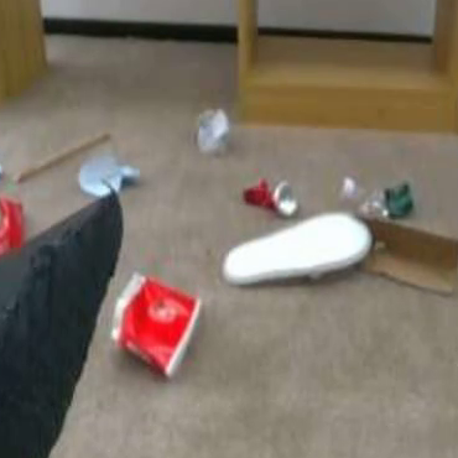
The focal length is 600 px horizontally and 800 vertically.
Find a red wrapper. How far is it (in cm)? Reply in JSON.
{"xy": [155, 318], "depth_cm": 86.5}
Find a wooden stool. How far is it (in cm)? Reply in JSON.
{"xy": [344, 83], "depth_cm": 151.9}
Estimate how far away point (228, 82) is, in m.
1.791
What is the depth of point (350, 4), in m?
2.074
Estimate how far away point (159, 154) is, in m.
1.389
